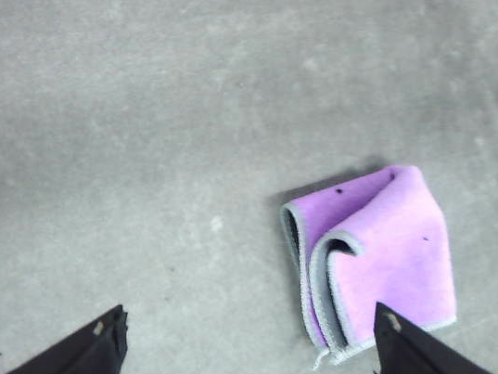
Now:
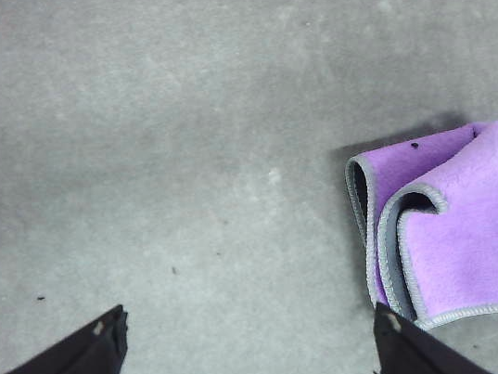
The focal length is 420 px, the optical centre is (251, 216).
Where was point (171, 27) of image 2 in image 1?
[114, 92]
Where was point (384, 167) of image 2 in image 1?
[312, 213]
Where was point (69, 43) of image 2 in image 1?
[16, 112]
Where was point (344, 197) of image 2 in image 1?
[281, 238]
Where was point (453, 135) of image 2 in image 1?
[373, 179]
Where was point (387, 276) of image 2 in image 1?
[320, 308]
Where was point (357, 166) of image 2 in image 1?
[289, 212]
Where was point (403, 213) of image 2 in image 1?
[331, 253]
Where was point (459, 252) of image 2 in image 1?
[382, 283]
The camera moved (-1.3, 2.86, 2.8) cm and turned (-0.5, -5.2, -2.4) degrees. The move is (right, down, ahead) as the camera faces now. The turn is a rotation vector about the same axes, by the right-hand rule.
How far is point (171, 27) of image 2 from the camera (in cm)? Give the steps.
Same point in image 1: (114, 92)
Lens distortion: small
With the camera's turn undone = (114, 92) rotated by (0.5, 5.2, 2.4) degrees = (160, 86)
Shift in y = 86 - 27 = 59 px
Pixels from centre = 86 - 216 = -130 px
Depth = (focal length * move down - pixels from centre * move ahead) / shift = (420 * 2.86 - (-130) * 2.8) / 59 = (1201.2 - (-364)) / 59 = 1565.2 / 59 = 26.5 cm
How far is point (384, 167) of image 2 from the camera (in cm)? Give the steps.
Same point in image 1: (312, 213)
Lens distortion: small
With the camera's turn undone = (312, 213) rotated by (0.5, 5.2, 2.4) degrees = (352, 213)
Shift in y = 213 - 167 = 46 px
Pixels from centre = 213 - 216 = -3 px
Depth = (focal length * move down - pixels from centre * move ahead) / shift = (420 * 2.86 - (-3) * 2.8) / 46 = (1201.2 - (-8.4)) / 46 = 1209.6 / 46 = 26.3 cm
